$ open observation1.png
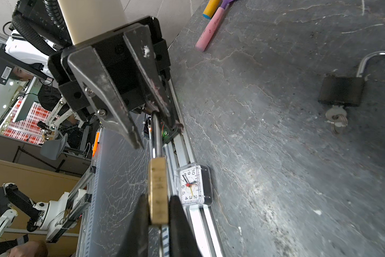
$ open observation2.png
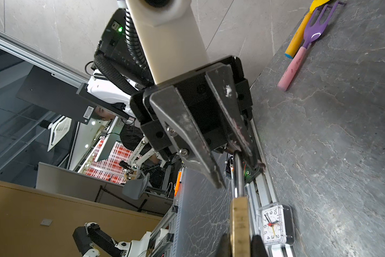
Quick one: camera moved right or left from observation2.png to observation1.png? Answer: right
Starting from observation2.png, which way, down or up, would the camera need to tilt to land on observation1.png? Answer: down
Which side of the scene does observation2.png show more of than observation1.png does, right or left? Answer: left
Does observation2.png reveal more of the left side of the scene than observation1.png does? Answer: yes
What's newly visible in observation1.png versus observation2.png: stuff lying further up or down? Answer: down
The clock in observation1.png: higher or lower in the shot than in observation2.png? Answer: higher
